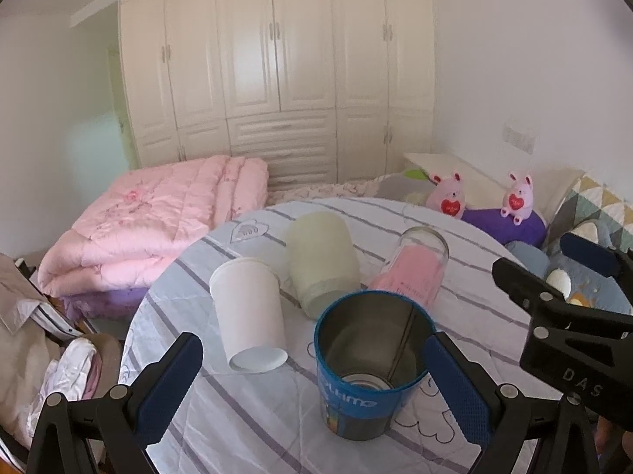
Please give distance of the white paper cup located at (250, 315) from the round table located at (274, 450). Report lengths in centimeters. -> 11.4 centimeters
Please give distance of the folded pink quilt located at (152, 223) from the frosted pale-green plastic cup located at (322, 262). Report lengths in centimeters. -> 78.0 centimeters
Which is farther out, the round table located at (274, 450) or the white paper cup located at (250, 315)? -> the white paper cup
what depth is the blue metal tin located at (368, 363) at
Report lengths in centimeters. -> 20.4 centimeters
